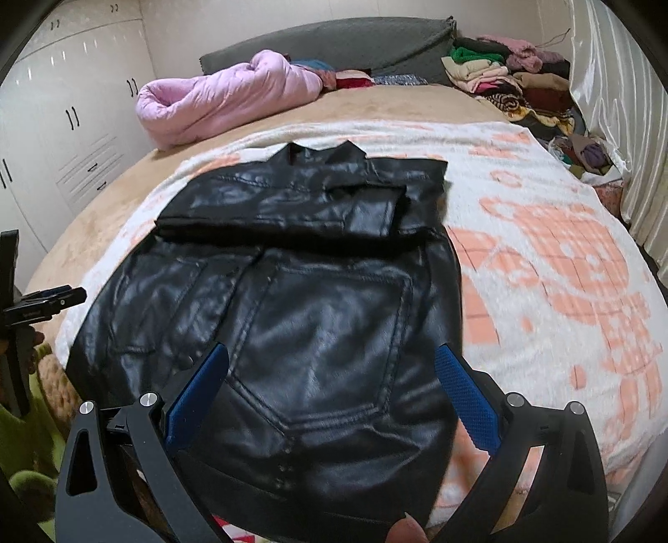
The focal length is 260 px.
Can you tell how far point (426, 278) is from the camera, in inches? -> I'd estimate 8.6 inches.
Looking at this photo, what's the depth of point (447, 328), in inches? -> Depth: 7.0 inches.
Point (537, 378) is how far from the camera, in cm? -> I'd say 14.6 centimeters.
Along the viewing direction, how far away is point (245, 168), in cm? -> The camera is 38.9 centimeters from point (245, 168).
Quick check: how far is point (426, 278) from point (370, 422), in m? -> ~0.130 meters
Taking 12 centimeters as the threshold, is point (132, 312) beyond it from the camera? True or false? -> True.
